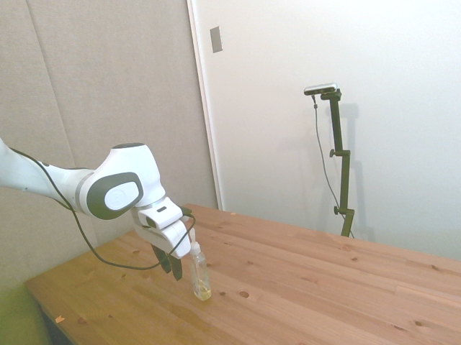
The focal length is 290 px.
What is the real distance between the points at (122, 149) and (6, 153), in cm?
18.9
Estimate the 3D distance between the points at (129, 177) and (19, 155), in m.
0.189
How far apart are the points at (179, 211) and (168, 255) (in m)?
0.125
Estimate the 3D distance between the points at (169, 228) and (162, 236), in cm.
5.0
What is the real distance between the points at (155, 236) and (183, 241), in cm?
9.0
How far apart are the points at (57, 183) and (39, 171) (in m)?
0.043
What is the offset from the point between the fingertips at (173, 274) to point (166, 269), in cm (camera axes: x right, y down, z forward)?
-2.3, -0.8, 1.3
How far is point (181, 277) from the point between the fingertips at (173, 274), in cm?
3.4
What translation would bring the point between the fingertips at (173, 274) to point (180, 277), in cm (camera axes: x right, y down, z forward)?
2.1, -0.3, -2.8
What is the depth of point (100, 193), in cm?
52.0
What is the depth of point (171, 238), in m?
0.596
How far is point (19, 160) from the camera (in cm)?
50.8
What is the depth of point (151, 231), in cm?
67.0
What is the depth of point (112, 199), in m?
0.532
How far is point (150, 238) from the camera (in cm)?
69.0
